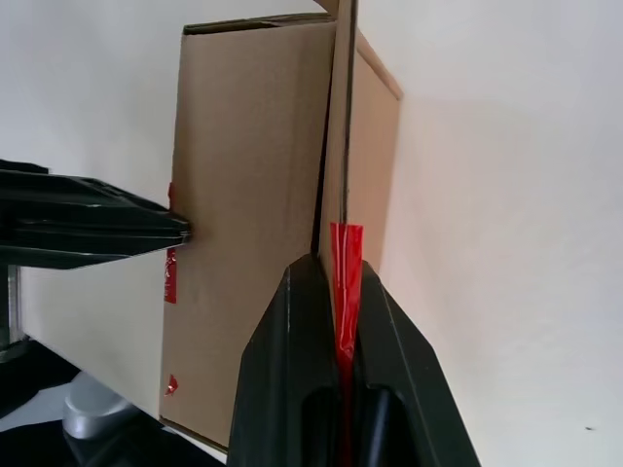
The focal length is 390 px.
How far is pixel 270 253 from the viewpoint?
115 mm

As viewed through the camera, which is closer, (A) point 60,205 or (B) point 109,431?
(A) point 60,205

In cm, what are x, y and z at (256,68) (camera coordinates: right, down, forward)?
(-1.5, -4.8, 11.1)

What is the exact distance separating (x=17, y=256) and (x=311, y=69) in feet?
0.363

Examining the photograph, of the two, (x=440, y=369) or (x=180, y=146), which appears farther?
(x=180, y=146)

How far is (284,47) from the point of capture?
0.108 m

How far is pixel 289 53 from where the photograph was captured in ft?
0.352

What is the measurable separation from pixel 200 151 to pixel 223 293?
0.047 meters

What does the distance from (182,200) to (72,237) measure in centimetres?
4.0

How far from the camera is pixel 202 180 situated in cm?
12.5

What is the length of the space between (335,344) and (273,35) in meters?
0.089

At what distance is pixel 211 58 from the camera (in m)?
0.117

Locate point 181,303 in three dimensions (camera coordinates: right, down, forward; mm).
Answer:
(-42, 24, 130)

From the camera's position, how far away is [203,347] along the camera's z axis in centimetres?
12.6

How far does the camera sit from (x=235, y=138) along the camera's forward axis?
0.388 ft

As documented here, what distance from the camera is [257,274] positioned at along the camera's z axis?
4.59 inches

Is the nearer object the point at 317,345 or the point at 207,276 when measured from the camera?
the point at 317,345

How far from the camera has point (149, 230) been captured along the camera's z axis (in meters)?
0.128

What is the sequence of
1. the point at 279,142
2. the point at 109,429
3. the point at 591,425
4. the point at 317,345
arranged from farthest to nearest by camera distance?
1. the point at 109,429
2. the point at 591,425
3. the point at 279,142
4. the point at 317,345

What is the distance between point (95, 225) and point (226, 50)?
73 millimetres

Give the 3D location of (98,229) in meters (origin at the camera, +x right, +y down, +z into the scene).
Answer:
(-0.071, -0.001, 0.131)

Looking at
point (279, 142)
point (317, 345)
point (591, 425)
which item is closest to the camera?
point (317, 345)

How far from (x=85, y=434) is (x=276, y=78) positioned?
0.424 meters
